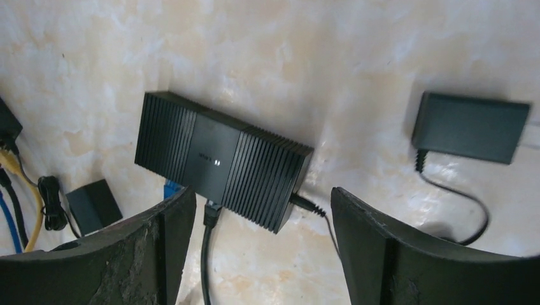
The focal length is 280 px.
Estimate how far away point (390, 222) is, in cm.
9.5
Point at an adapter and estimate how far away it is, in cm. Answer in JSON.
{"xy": [242, 165], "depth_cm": 20.4}
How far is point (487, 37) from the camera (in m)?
0.160
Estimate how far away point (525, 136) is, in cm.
16.4
